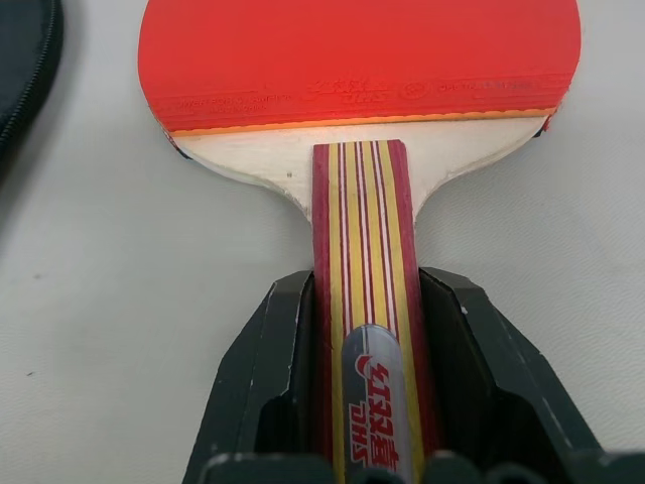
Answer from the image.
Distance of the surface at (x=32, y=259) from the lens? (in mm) about 114 millimeters
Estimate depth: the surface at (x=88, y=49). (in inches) about 5.8 inches
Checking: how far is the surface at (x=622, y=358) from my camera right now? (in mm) about 95 millimeters
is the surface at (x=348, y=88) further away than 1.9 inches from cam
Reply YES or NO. YES
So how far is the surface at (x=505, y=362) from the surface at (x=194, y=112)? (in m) about 0.102 meters
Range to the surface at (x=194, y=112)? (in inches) about 4.5 inches
